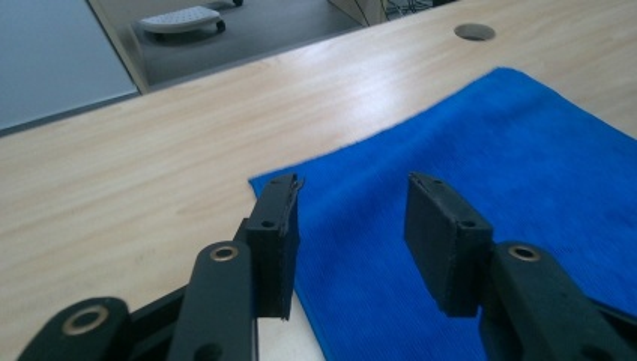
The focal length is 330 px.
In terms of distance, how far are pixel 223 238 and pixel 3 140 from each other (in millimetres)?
270

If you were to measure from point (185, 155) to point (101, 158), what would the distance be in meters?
0.079

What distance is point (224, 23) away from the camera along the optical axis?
173.9 centimetres

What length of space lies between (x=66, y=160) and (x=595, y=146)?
45.6 cm

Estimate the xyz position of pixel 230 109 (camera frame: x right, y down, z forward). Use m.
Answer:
(-0.089, -0.072, 0.329)

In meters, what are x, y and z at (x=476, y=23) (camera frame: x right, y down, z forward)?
(0.206, -0.205, 0.422)

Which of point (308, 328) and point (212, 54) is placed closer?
point (308, 328)

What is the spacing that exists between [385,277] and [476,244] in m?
0.138

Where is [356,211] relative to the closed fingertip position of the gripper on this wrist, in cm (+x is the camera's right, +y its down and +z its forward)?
(1.7, 1.4, 12.0)

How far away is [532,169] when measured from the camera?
0.251m

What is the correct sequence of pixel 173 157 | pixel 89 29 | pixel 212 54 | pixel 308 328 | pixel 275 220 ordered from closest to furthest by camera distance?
pixel 275 220 → pixel 308 328 → pixel 173 157 → pixel 89 29 → pixel 212 54

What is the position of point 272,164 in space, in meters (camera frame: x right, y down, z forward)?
(-0.039, -0.013, 0.274)

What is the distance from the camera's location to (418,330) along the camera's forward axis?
18.1 cm

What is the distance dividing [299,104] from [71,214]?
215 millimetres

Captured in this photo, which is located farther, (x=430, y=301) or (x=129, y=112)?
(x=129, y=112)

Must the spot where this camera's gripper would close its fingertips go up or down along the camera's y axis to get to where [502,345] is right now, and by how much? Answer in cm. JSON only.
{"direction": "down", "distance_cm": 2.4}

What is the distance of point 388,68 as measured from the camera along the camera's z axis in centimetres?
36.2

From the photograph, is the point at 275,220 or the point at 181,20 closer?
the point at 275,220

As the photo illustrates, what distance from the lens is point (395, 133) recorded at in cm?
28.9

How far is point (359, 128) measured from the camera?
298mm

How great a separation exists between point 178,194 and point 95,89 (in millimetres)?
1277

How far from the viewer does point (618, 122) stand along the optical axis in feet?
0.928

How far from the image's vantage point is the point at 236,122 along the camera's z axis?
314 millimetres

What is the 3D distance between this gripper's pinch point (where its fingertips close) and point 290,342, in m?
0.111

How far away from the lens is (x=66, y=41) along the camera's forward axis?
1.098 m

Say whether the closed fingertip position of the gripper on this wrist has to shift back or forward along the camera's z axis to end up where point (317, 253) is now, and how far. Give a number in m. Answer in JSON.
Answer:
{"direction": "forward", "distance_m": 0.100}

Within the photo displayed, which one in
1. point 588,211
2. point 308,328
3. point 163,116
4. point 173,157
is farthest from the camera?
point 163,116
